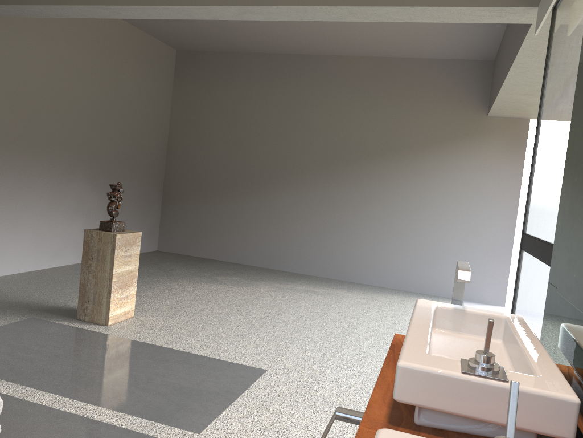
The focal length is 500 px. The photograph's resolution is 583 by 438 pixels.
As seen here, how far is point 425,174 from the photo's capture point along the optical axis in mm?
6486

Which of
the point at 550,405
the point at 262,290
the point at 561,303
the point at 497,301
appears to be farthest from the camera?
the point at 497,301

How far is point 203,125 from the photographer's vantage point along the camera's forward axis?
7386mm

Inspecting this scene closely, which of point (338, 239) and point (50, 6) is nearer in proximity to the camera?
point (50, 6)

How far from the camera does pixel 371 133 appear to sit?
6.68m

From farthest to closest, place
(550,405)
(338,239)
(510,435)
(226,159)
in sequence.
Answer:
(226,159)
(338,239)
(550,405)
(510,435)

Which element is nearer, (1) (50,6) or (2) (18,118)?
(1) (50,6)

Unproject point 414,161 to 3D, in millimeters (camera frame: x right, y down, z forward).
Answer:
(1592, -681, 6520)

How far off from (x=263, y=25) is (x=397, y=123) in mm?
2101

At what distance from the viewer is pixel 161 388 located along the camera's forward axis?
2.82m

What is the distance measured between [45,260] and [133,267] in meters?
2.07

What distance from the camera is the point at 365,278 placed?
22.1 ft

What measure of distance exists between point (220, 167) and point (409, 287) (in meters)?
3.12

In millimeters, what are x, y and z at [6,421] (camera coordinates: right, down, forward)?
(-1288, 938, 2282)

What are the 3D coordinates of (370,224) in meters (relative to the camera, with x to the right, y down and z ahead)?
(1.05, 0.14, 6.71)

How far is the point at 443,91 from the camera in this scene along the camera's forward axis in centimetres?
640

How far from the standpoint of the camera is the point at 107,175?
6.34 meters

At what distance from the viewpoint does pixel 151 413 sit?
2513 millimetres

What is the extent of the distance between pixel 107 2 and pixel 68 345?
7.76 feet

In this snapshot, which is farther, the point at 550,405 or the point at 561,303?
the point at 561,303

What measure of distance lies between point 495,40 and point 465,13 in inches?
112

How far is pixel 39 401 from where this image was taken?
2.50m

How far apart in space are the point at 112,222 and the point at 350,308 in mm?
2596
